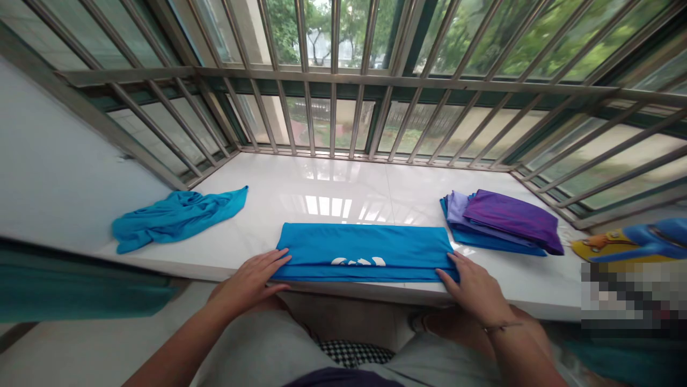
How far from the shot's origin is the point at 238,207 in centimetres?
58.2

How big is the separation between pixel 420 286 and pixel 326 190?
90.1cm

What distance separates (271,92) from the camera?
65.5 cm

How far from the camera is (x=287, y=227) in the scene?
50.1 cm

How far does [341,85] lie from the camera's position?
24.39 inches

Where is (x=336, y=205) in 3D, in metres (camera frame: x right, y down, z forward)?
(-0.021, 0.187, 1.338)

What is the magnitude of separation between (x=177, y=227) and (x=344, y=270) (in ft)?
1.682

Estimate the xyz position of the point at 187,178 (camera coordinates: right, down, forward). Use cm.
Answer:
(-62.4, -5.4, 68.7)

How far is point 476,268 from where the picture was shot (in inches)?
15.78

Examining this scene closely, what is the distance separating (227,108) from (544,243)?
4.202 feet

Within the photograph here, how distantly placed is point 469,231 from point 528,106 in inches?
24.66

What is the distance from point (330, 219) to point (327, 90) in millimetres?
1246

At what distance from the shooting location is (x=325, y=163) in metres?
0.924

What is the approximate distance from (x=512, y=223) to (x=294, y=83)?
36.01 inches

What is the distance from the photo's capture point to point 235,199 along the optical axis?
607 millimetres

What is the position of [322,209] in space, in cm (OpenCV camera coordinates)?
(-13.4, 24.0, 142.9)

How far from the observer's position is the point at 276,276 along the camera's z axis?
1.389 ft

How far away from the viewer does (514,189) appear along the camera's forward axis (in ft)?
2.463
